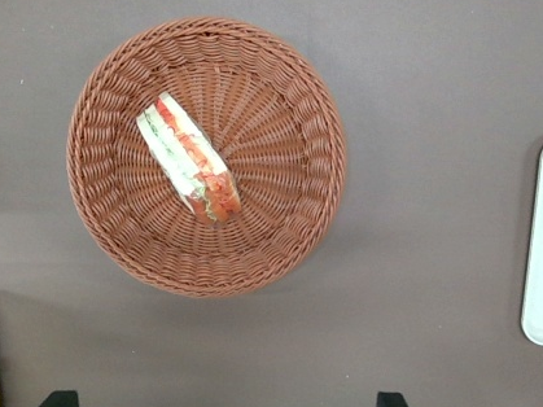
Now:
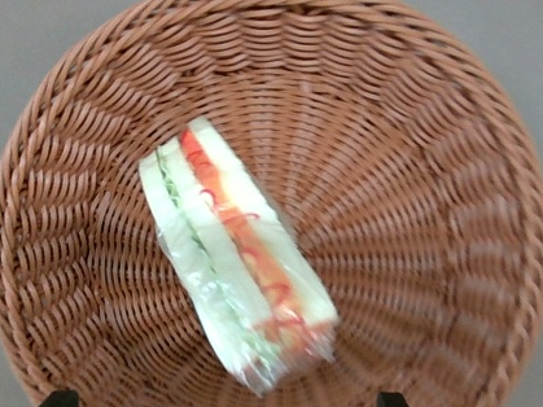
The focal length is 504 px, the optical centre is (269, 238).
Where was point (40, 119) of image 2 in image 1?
[87, 102]
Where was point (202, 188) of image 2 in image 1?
[168, 126]
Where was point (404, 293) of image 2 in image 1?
[283, 173]
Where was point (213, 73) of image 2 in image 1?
[168, 67]
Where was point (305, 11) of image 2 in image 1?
[207, 34]
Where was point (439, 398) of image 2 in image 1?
[304, 223]
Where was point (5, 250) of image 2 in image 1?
[77, 168]
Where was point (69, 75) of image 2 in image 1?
[98, 78]
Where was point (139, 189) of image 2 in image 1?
[137, 133]
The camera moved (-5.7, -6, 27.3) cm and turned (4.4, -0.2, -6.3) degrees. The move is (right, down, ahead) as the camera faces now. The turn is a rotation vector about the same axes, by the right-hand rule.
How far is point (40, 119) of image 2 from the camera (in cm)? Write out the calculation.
In image 1: (87, 102)
Lens distortion: small
With the camera's turn undone = (87, 102) rotated by (-4.4, 0.2, 6.3) degrees = (106, 124)
Parallax in x = 106 - 40 = 66 px
Pixels from centre = 106 - 269 = -163 px
Depth = (focal length * move right - pixels from centre * move ahead) / parallax = (504 * (-5.7) - (-163) * 27.3) / 66 = (-2872.8 - (-4449.9)) / 66 = 1577.1 / 66 = 23.9 cm
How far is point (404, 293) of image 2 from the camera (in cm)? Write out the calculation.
In image 1: (283, 173)
Lens distortion: small
With the camera's turn undone = (283, 173) rotated by (-4.4, 0.2, 6.3) degrees = (290, 214)
Parallax in x = 290 - 404 = -114 px
Pixels from centre = 290 - 269 = 21 px
Depth = (focal length * move right - pixels from centre * move ahead) / parallax = (504 * (-5.7) - 21 * 27.3) / (-114) = (-2872.8 - 573.3) / (-114) = -3446.1 / (-114) = 30.2 cm
